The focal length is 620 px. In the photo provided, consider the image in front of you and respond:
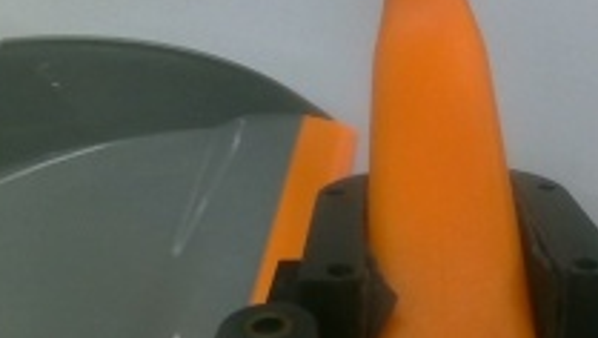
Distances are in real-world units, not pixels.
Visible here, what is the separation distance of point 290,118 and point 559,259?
0.437 feet

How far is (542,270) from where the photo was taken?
0.255 ft

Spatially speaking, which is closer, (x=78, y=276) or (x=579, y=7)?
(x=78, y=276)

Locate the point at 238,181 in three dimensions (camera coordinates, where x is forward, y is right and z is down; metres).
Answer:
(0.184, -0.017, 0.004)

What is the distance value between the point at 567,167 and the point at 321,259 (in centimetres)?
12.2

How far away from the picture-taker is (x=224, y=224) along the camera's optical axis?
0.174 meters

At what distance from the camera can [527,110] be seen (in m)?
0.194

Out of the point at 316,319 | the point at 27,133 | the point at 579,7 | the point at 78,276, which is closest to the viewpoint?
the point at 316,319

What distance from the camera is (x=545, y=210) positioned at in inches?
3.53

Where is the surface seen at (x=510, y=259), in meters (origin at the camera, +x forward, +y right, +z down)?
(0.084, 0.030, 0.013)

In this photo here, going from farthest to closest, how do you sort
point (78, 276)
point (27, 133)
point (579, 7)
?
point (579, 7)
point (27, 133)
point (78, 276)

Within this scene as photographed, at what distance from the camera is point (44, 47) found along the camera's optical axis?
0.191m

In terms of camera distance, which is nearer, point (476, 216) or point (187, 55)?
point (476, 216)

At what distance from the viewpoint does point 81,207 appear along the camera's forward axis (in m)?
0.183

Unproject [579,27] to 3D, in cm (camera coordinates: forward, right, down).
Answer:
(22.1, 10.4, -5.3)

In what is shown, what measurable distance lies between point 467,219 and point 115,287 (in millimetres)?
106

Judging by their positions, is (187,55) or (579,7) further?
(579,7)

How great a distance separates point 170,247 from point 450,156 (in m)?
0.096

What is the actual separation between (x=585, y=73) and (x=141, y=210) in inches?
5.92

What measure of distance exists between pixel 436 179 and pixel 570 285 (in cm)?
2.8

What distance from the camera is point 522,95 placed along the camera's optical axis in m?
0.199

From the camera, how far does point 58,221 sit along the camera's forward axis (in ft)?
0.593

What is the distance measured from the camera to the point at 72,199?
18.5 centimetres
